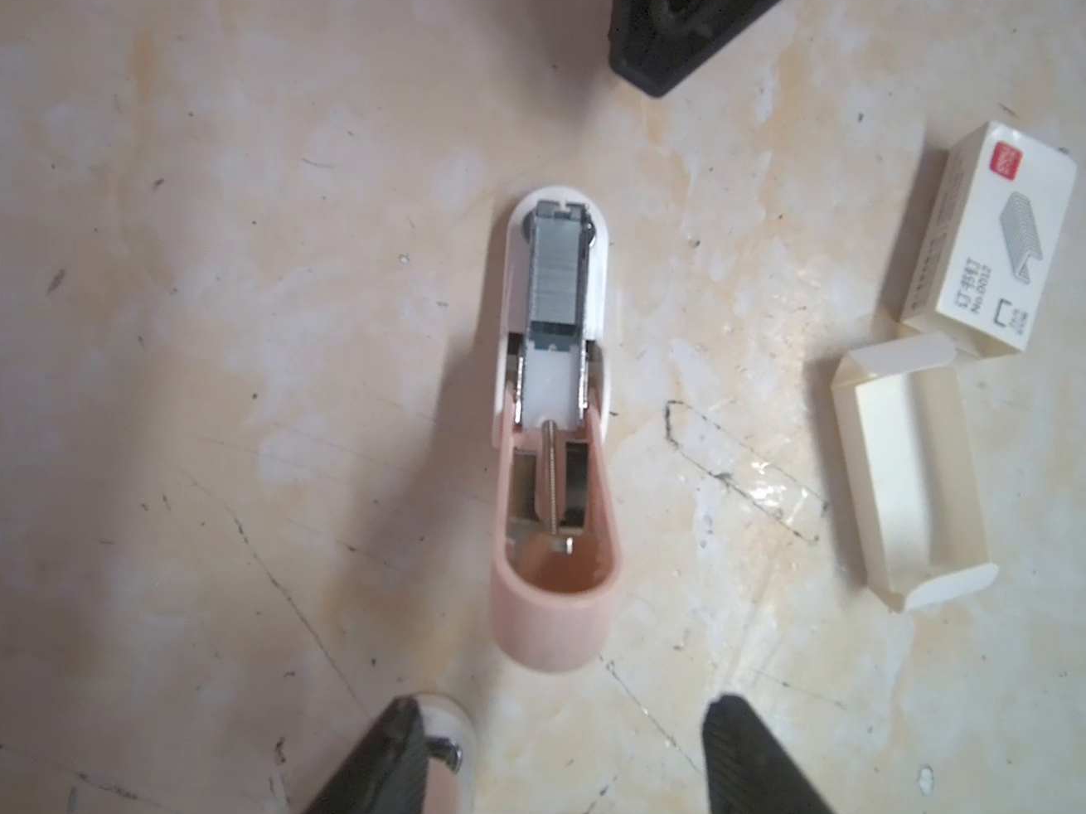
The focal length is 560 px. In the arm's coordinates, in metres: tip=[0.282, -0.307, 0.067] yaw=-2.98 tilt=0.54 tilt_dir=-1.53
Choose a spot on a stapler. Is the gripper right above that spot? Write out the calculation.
Stapler: at (555, 438)
Going straight down, the gripper lands at: (545, 627)
Error right in the picture ≈ 0.002 m
Error up in the picture ≈ 0.047 m
Picture right, in the arm's axes = (cos(yaw), sin(yaw)) = (cos(-2.98), sin(-2.98)) = (-0.987, -0.161)
Picture up, in the arm's axes = (-sin(yaw), cos(yaw)) = (0.161, -0.987)
Move = error right × picture right + error up × picture up = 0.002 × (-0.987, -0.161) + 0.047 × (0.161, -0.987) = (0.006, -0.047) m
New position = tip + move = (0.282, -0.307) + (0.006, -0.047) = (0.288, -0.354) m
Distance to move = √(0.006² + (-0.047)²) = 0.047 m
Lined up (within 0.02 m)? 0.047 ≥ 0.02, so no
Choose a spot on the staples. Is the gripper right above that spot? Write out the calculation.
Staples: at (555, 282)
Going straight down, the gripper lands at: (545, 627)
Error right in the picture ≈ 0.002 m
Error up in the picture ≈ 0.085 m
Picture right, in the arm's axes = (cos(yaw), sin(yaw)) = (cos(-2.98), sin(-2.98)) = (-0.987, -0.161)
Picture up, in the arm's axes = (-sin(yaw), cos(yaw)) = (0.161, -0.987)
Move = error right × picture right + error up × picture up = 0.002 × (-0.987, -0.161) + 0.085 × (0.161, -0.987) = (0.012, -0.084) m
New position = tip + move = (0.282, -0.307) + (0.012, -0.084) = (0.294, -0.391) m
Distance to move = √(0.012² + (-0.084)²) = 0.085 m
Lined up (within 0.02 m)? 0.085 ≥ 0.02, so no
